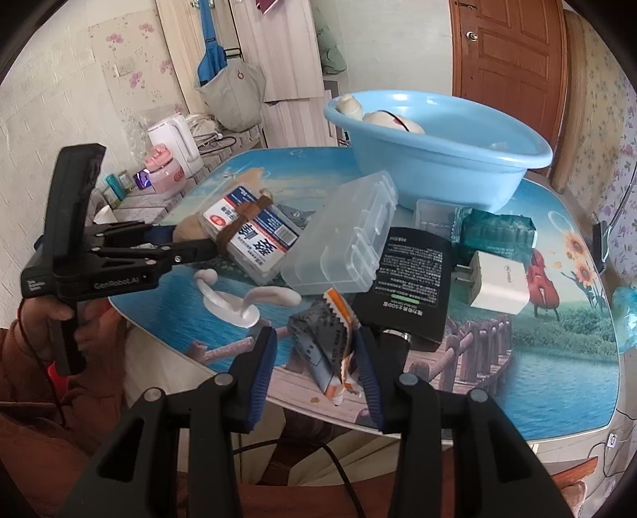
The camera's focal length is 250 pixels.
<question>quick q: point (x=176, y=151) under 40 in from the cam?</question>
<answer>Yes</answer>
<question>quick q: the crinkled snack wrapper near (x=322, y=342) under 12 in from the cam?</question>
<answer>Yes</answer>
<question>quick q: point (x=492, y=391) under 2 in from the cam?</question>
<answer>No</answer>
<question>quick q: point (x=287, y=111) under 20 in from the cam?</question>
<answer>No</answer>
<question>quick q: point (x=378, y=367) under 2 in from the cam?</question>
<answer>No</answer>
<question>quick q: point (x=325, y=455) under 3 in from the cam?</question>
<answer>No</answer>
